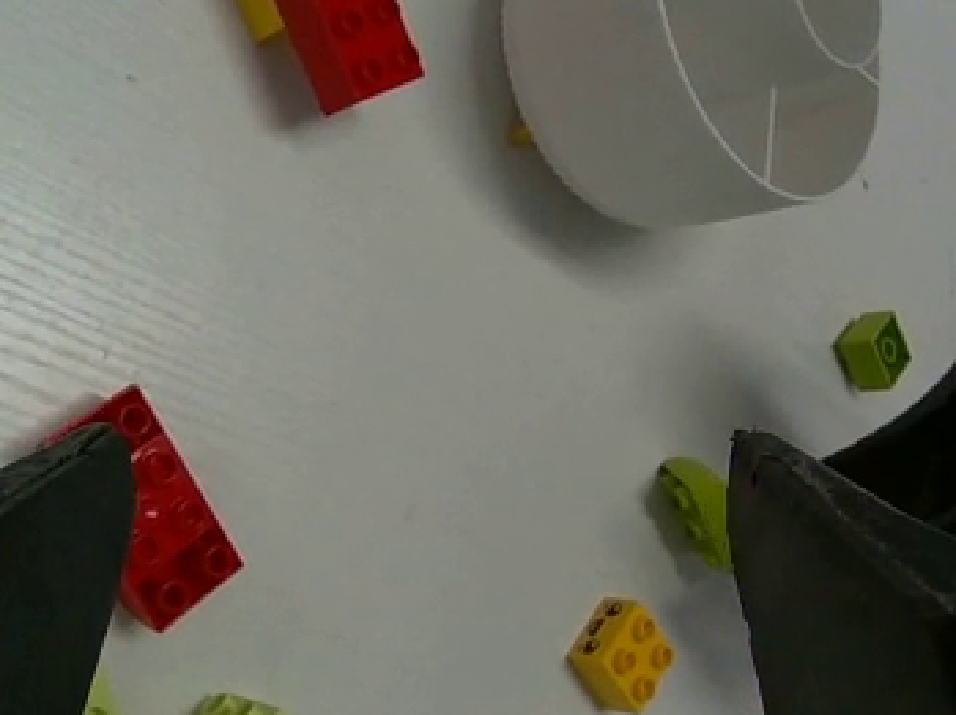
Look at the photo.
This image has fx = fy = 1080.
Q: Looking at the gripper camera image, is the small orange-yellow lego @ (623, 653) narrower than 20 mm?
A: no
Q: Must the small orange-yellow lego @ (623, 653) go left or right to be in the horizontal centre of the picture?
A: left
